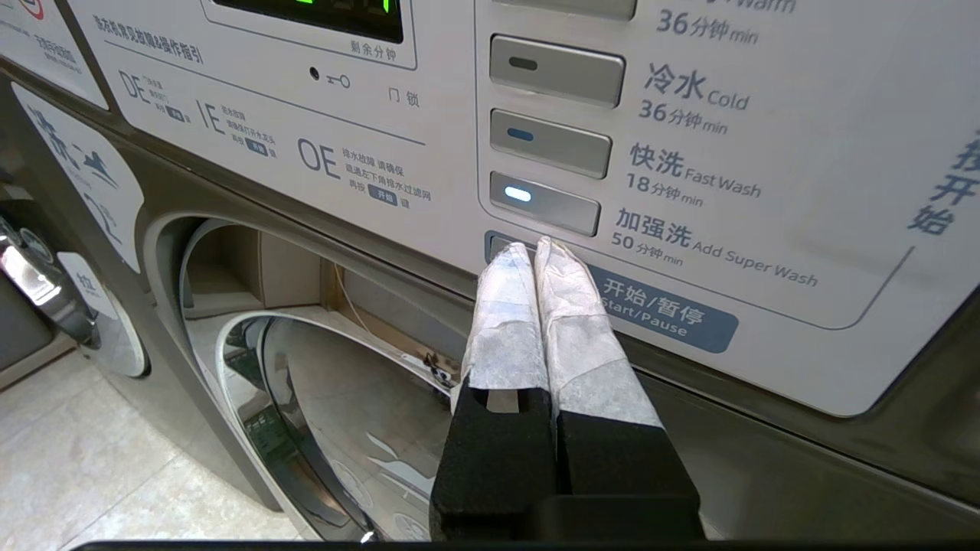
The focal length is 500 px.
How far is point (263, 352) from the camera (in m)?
0.410
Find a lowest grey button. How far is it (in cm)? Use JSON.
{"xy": [546, 203], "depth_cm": 12.0}
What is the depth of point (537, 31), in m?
0.096
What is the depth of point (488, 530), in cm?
6.5
